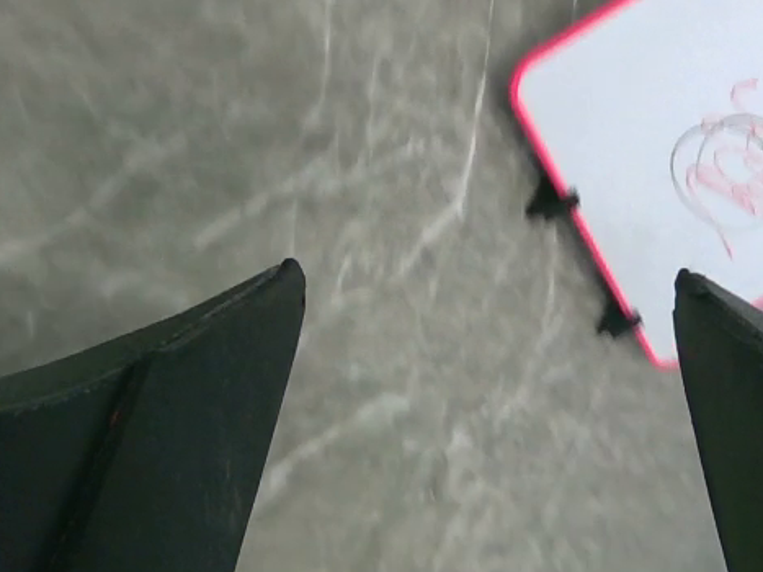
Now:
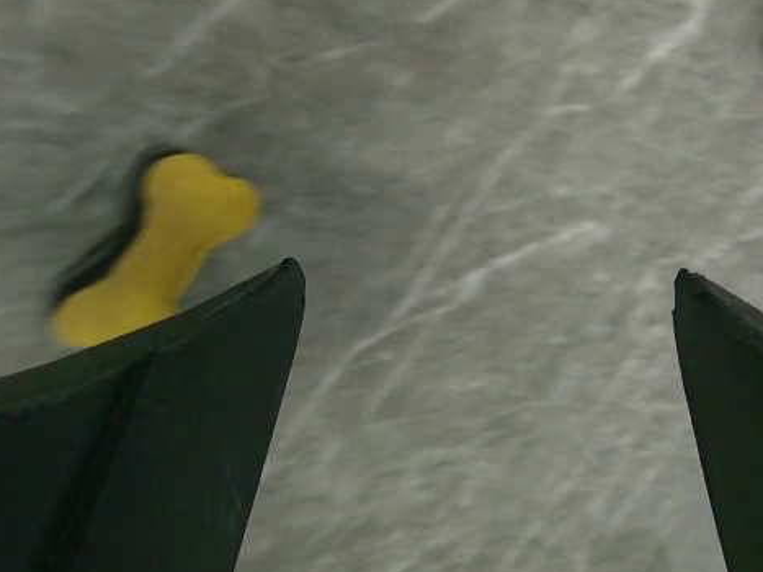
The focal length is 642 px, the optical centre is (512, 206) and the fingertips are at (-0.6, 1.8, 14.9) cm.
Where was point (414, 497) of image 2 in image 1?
out of view
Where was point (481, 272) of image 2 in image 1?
[285, 463]
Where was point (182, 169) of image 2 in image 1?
out of view
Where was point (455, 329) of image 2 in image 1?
[264, 527]
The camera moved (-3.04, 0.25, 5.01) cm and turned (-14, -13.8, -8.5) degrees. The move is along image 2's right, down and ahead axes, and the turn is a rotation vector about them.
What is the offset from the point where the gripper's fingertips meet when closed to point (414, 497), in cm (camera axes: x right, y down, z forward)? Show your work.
Match in image 1: out of view, so can't triangulate
Depth by eye ≈ 34.2 cm
Right of the camera = (x − centre x) × depth / focal length = (414 − 512) × 34.2 / 642 = -5.2 cm
Down from the camera = (y − centre y) × depth / focal length = (497 − 206) × 34.2 / 642 = 15.5 cm
From the fingertips = (right, down, depth) − fingertips = (-5.2, 15.5, 34.2) − (-0.6, 1.8, 14.9) = (-4.6, 13.7, 19.3) cm
Between the fingers? no
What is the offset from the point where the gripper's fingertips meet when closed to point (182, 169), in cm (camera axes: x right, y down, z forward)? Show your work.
Match in image 1: out of view, so can't triangulate
Depth by eye ≈ 21.1 cm
Right of the camera ≈ -11.0 cm
Down from the camera ≈ -1.2 cm
From the fingertips = (right, down, depth) − fingertips = (-11.0, -1.2, 21.1) − (-0.6, 1.8, 14.9) = (-10.4, -3.0, 6.2) cm
Between the fingers? no
